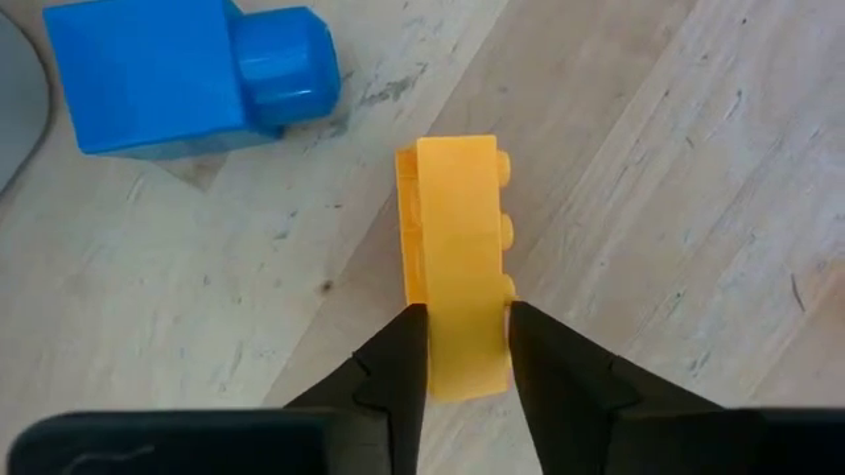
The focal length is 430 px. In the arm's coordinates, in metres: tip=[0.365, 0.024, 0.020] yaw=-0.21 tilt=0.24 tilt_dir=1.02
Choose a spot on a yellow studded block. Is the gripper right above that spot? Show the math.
Yellow studded block: pixel (454, 264)
Going straight down, the gripper lands at: (465, 316)
Gap right in the image ≈ -0.003 m
Gap up in the image ≈ 0.015 m
Image right, in the arm's axes = (cos(yaw), sin(yaw)) = (cos(-0.21), sin(-0.21)) = (0.978, -0.208)
Image up, in the arm's axes = (-sin(yaw), cos(yaw)) = (0.208, 0.978)
Move = gap right * image right + gap up * image up = -0.003 * (0.978, -0.208) + 0.015 * (0.208, 0.978) = (0.000, 0.015) m
New position = tip + move = (0.365, 0.024) + (0.000, 0.015) = (0.365, 0.039) m
Distance to move = sqrt(0.000^2 + 0.015^2) = 0.015 m
Lined up (within 0.02 m)? 0.015 < 0.02, so yes
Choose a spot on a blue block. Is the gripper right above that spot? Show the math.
Blue block: pixel (185, 79)
Going straight down, the gripper lands at: (465, 316)
Gap right in the image ≈ -0.063 m
Gap up in the image ≈ 0.057 m
Image right, in the arm's axes = (cos(yaw), sin(yaw)) = (cos(-0.21), sin(-0.21)) = (0.978, -0.208)
Image up, in the arm's axes = (-sin(yaw), cos(yaw)) = (0.208, 0.978)
Move = gap right * image right + gap up * image up = -0.063 * (0.978, -0.208) + 0.057 * (0.208, 0.978) = (-0.050, 0.069) m
New position = tip + move = (0.365, 0.024) + (-0.050, 0.069) = (0.315, 0.093) m
Distance to move = sqrt((-0.050)^2 + 0.069^2) = 0.085 m
Lined up (within 0.02 m)? 0.085 >= 0.02, so no
